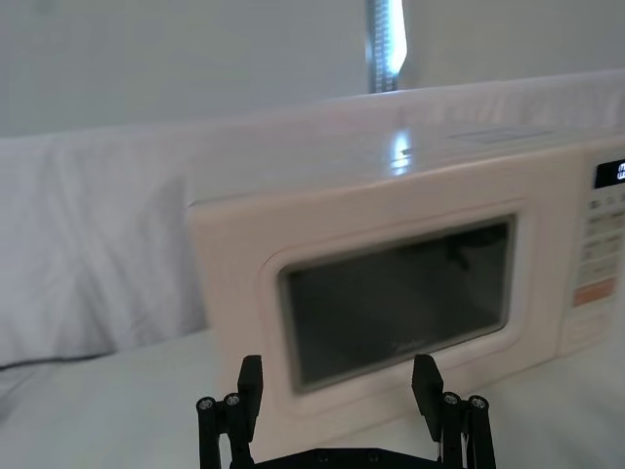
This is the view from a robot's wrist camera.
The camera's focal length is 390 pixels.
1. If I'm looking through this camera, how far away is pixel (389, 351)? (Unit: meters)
Somewhere near 0.354 meters.
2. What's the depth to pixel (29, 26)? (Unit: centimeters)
Estimated at 61.2 centimeters.
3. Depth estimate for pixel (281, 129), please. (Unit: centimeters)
Looks like 59.4 centimeters.
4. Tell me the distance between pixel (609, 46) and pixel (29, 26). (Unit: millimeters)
My estimate is 1349 millimeters.
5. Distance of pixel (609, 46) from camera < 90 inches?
Yes
